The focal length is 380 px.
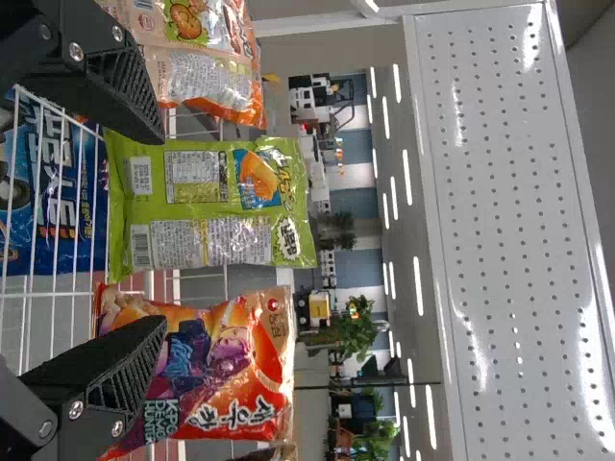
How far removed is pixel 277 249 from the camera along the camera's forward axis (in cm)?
44.2

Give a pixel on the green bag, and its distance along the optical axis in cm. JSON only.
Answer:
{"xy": [207, 198], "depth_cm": 40.5}

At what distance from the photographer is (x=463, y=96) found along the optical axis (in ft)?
1.499

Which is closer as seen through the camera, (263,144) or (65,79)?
(65,79)

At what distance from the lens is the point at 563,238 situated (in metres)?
0.423

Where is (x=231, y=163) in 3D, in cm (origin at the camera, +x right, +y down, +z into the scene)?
(-8.9, -7.1, 41.7)

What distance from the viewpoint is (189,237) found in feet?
1.307

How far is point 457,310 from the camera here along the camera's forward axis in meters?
0.420

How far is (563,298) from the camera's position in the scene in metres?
0.413

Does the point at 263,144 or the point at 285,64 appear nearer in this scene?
the point at 263,144

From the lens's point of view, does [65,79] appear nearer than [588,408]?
Yes

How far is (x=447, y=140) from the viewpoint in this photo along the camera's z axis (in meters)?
0.450

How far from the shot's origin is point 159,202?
15.37 inches

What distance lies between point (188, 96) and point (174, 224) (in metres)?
0.136

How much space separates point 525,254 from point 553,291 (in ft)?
0.163

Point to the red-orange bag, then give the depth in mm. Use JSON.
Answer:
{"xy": [231, 361], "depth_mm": 367}

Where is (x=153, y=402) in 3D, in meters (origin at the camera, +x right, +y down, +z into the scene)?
(-0.143, 0.158, 0.338)

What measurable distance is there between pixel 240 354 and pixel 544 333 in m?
0.325

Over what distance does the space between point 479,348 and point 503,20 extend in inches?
15.76
